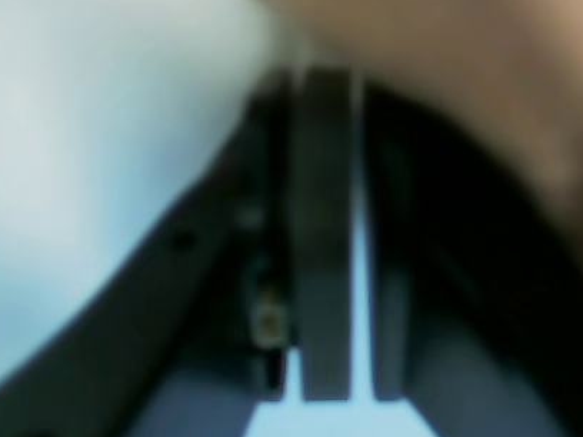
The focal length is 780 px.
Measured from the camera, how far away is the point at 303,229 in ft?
0.306

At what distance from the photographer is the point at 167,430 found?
7.1 centimetres

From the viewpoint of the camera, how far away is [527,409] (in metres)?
0.067

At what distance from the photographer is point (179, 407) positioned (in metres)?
0.073

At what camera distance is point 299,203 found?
0.093 m

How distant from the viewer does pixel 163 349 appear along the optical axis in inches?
2.78

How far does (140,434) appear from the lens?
65mm
